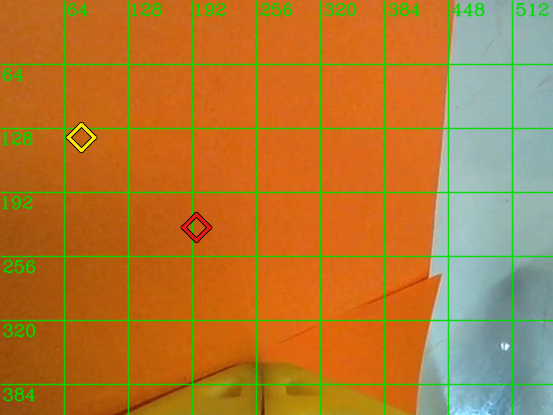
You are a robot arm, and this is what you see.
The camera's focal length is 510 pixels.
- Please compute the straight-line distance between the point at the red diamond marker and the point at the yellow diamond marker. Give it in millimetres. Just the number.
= 23
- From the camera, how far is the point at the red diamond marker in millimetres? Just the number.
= 78
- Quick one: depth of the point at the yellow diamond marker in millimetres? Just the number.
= 62
